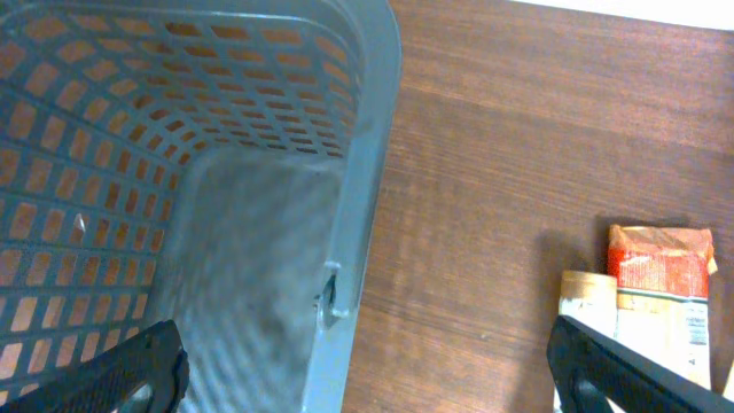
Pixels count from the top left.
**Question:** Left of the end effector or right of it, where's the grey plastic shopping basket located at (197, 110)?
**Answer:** left

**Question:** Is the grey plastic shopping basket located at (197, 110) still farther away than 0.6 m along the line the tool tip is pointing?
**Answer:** no

